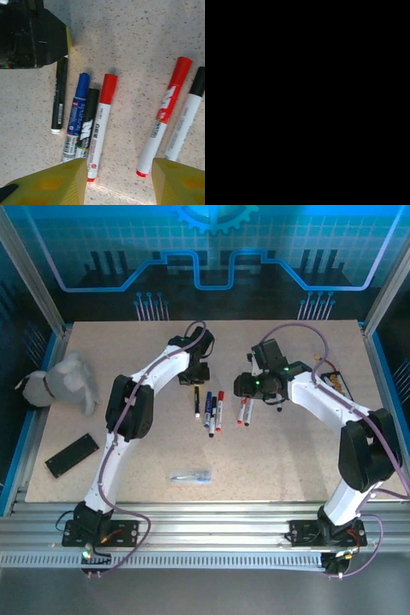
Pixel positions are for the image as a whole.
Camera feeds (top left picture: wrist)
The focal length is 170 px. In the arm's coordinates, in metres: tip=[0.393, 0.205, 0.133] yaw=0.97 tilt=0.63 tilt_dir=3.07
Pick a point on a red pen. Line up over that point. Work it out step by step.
Red pen: at (166, 114)
Going straight down, the gripper lands at: (150, 140)
Gap right in the picture ≈ 0.018 m
Gap up in the picture ≈ 0.029 m
Picture right, in the arm's axes = (cos(yaw), sin(yaw)) = (cos(0.97), sin(0.97)) = (0.565, 0.825)
Picture up, in the arm's axes = (-sin(yaw), cos(yaw)) = (-0.825, 0.565)
Move = gap right · picture right + gap up · picture up = 0.018 · (0.565, 0.825) + 0.029 · (-0.825, 0.565) = (-0.014, 0.031) m
Goal = tip + move = (0.393, 0.205) + (-0.014, 0.031) = (0.379, 0.236) m
Distance to move = √((-0.014)² + 0.031²) = 0.034 m
Lined up before the move (within 0.02 m)? 0.034 ≥ 0.02, so no
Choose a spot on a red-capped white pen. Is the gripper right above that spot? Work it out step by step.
Red-capped white pen: at (102, 123)
Going straight down, the gripper lands at: (150, 140)
Gap right in the picture ≈ -0.061 m
Gap up in the picture ≈ 0.019 m
Picture right, in the arm's axes = (cos(yaw), sin(yaw)) = (cos(0.97), sin(0.97)) = (0.565, 0.825)
Picture up, in the arm's axes = (-sin(yaw), cos(yaw)) = (-0.825, 0.565)
Move = gap right · picture right + gap up · picture up = -0.061 · (0.565, 0.825) + 0.019 · (-0.825, 0.565) = (-0.050, -0.040) m
Goal = tip + move = (0.393, 0.205) + (-0.050, -0.040) = (0.343, 0.165) m
Distance to move = √((-0.050)² + (-0.040)²) = 0.064 m
Lined up (within 0.02 m)? 0.064 ≥ 0.02, so no
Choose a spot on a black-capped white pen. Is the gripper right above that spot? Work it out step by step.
Black-capped white pen: at (187, 117)
Going straight down, the gripper lands at: (150, 140)
Gap right in the picture ≈ 0.040 m
Gap up in the picture ≈ 0.025 m
Picture right, in the arm's axes = (cos(yaw), sin(yaw)) = (cos(0.97), sin(0.97)) = (0.565, 0.825)
Picture up, in the arm's axes = (-sin(yaw), cos(yaw)) = (-0.825, 0.565)
Move = gap right · picture right + gap up · picture up = 0.040 · (0.565, 0.825) + 0.025 · (-0.825, 0.565) = (0.002, 0.047) m
Goal = tip + move = (0.393, 0.205) + (0.002, 0.047) = (0.395, 0.252) m
Distance to move = √(0.002² + 0.047²) = 0.047 m
Lined up (within 0.02 m)? 0.047 ≥ 0.02, so no
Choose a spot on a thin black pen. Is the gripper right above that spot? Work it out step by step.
Thin black pen: at (59, 98)
Going straight down, the gripper lands at: (150, 140)
Gap right in the picture ≈ -0.130 m
Gap up in the picture ≈ 0.055 m
Picture right, in the arm's axes = (cos(yaw), sin(yaw)) = (cos(0.97), sin(0.97)) = (0.565, 0.825)
Picture up, in the arm's axes = (-sin(yaw), cos(yaw)) = (-0.825, 0.565)
Move = gap right · picture right + gap up · picture up = -0.130 · (0.565, 0.825) + 0.055 · (-0.825, 0.565) = (-0.119, -0.076) m
Goal = tip + move = (0.393, 0.205) + (-0.119, -0.076) = (0.274, 0.129) m
Distance to move = √((-0.119)² + (-0.076)²) = 0.141 m
Lined up (within 0.02 m)? 0.141 ≥ 0.02, so no
